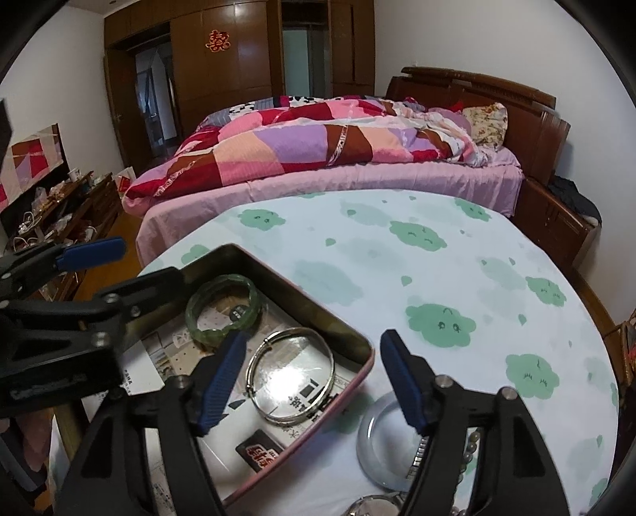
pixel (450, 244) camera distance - 0.249 m
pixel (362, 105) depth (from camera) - 1.063 m
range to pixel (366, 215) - 0.292 m
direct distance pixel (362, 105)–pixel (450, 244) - 1.184 m
